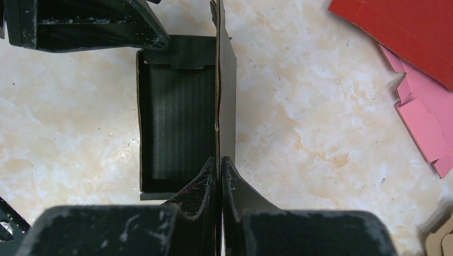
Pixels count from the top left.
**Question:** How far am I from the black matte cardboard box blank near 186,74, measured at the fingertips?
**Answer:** 99 mm from the fingertips.

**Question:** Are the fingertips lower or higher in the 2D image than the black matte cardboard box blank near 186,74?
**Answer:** In the 2D image, the fingertips appear lower than the black matte cardboard box blank near 186,74.

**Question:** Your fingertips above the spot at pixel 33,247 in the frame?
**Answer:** Yes.

